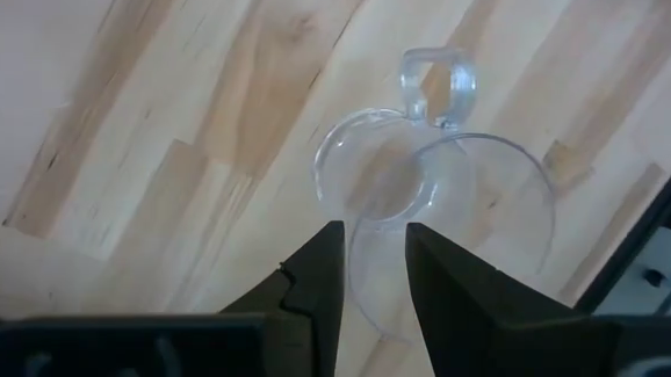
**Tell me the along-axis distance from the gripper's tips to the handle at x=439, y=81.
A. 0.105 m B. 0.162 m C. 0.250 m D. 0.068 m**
A

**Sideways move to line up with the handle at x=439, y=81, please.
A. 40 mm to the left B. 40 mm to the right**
B

